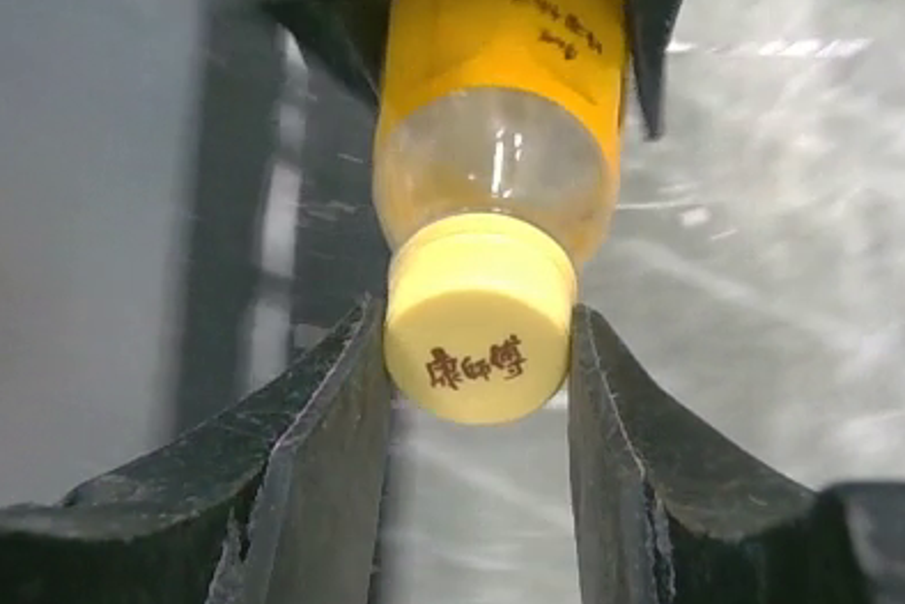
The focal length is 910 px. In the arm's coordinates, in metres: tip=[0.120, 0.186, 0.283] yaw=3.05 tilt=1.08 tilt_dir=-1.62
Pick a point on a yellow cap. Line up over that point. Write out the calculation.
Yellow cap: at (483, 288)
Going straight down, the gripper lands at: (476, 332)
Error right in the image ≈ 0.004 m
Error up in the image ≈ 0.005 m
Image right, in the arm's axes = (cos(yaw), sin(yaw)) = (cos(3.05), sin(3.05)) = (-0.996, 0.091)
Image up, in the arm's axes = (-sin(yaw), cos(yaw)) = (-0.091, -0.996)
Move = error right * image right + error up * image up = 0.004 * (-0.996, 0.091) + 0.005 * (-0.091, -0.996) = (-0.004, -0.005) m
New position = tip + move = (0.120, 0.186) + (-0.004, -0.005) = (0.116, 0.181) m
Distance to move = sqrt((-0.004)^2 + (-0.005)^2) = 0.006 m
Lined up to begin with (within 0.02 m)? 0.006 < 0.02, so yes
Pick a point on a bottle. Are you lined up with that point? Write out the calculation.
Bottle: at (504, 53)
Going straight down, the gripper lands at: (476, 332)
Error right in the image ≈ 0.003 m
Error up in the image ≈ 0.053 m
Image right, in the arm's axes = (cos(yaw), sin(yaw)) = (cos(3.05), sin(3.05)) = (-0.996, 0.091)
Image up, in the arm's axes = (-sin(yaw), cos(yaw)) = (-0.091, -0.996)
Move = error right * image right + error up * image up = 0.003 * (-0.996, 0.091) + 0.053 * (-0.091, -0.996) = (-0.008, -0.053) m
New position = tip + move = (0.120, 0.186) + (-0.008, -0.053) = (0.112, 0.133) m
Distance to move = sqrt((-0.008)^2 + (-0.053)^2) = 0.054 m
Lined up (within 0.02 m)? 0.054 >= 0.02, so no
